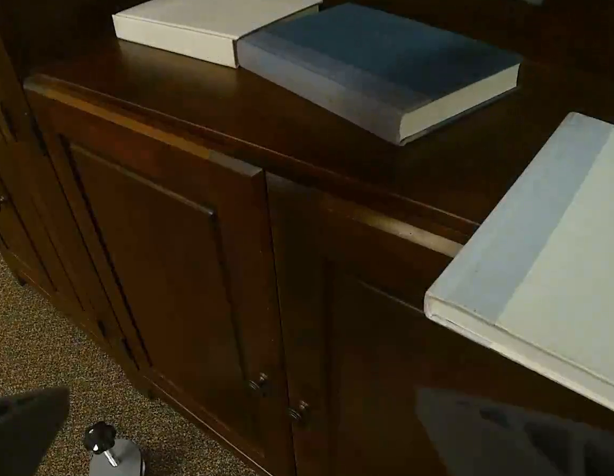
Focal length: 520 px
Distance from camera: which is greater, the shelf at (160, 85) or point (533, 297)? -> The shelf at (160, 85), by depth.
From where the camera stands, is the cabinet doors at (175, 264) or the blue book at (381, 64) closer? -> Looks like the blue book.
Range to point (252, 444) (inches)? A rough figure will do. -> About 33 inches.
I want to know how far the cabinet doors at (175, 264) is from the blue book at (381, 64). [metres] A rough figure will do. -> Approximately 0.33 metres.
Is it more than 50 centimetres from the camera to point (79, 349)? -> yes
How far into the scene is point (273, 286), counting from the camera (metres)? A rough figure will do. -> The camera is 0.51 metres from point (273, 286).
